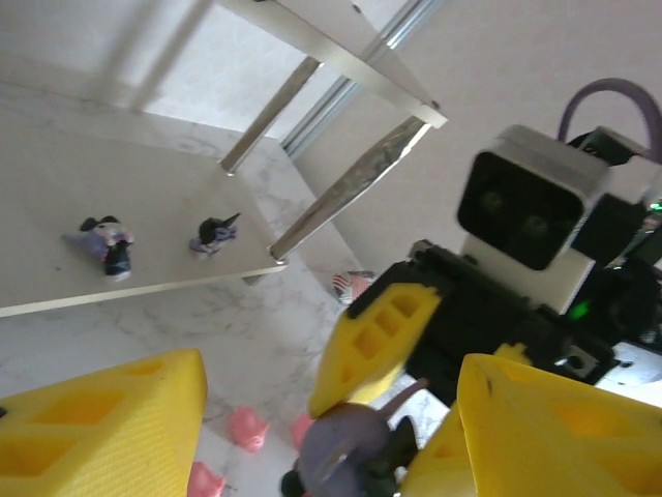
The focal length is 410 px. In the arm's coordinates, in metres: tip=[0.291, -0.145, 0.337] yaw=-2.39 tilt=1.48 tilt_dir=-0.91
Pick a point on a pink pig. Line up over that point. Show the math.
Pink pig: at (249, 429)
Where the gripper would land: below the image
Offset right in the image ≈ 0.153 m
Offset up in the image ≈ 0.165 m
Image right, in the arm's axes = (cos(yaw), sin(yaw)) = (cos(-2.39), sin(-2.39)) = (-0.731, -0.683)
Image up, in the arm's axes = (-sin(yaw), cos(yaw)) = (0.683, -0.731)
Move = offset right × image right + offset up × image up = 0.153 × (-0.731, -0.683) + 0.165 × (0.683, -0.731) = (0.001, -0.225) m
Goal = tip + move = (0.291, -0.145) + (0.001, -0.225) = (0.292, -0.370) m
Length of the move = √(0.001² + (-0.225)²) = 0.225 m
Lined up already (within 0.02 m)? 0.225 ≥ 0.02, so no
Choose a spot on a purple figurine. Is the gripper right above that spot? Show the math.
Purple figurine: at (104, 238)
Where the gripper would land: below the image
Offset right in the image ≈ -0.068 m
Offset up in the image ≈ 0.223 m
Image right, in the arm's axes = (cos(yaw), sin(yaw)) = (cos(-2.39), sin(-2.39)) = (-0.731, -0.683)
Image up, in the arm's axes = (-sin(yaw), cos(yaw)) = (0.683, -0.731)
Move = offset right × image right + offset up × image up = -0.068 × (-0.731, -0.683) + 0.223 × (0.683, -0.731) = (0.202, -0.117) m
Goal = tip + move = (0.291, -0.145) + (0.202, -0.117) = (0.493, -0.262) m
Length of the move = √(0.202² + (-0.117)²) = 0.233 m
Lined up (within 0.02 m)? 0.233 ≥ 0.02, so no
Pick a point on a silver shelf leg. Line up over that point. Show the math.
Silver shelf leg: at (385, 154)
Where the gripper would land: below the image
Offset right in the image ≈ 0.119 m
Offset up in the image ≈ 0.378 m
Image right, in the arm's axes = (cos(yaw), sin(yaw)) = (cos(-2.39), sin(-2.39)) = (-0.731, -0.683)
Image up, in the arm's axes = (-sin(yaw), cos(yaw)) = (0.683, -0.731)
Move = offset right × image right + offset up × image up = 0.119 × (-0.731, -0.683) + 0.378 × (0.683, -0.731) = (0.171, -0.358) m
Goal = tip + move = (0.291, -0.145) + (0.171, -0.358) = (0.462, -0.503) m
Length of the move = √(0.171² + (-0.358)²) = 0.397 m
Lined up already (within 0.02 m)? 0.397 ≥ 0.02, so no
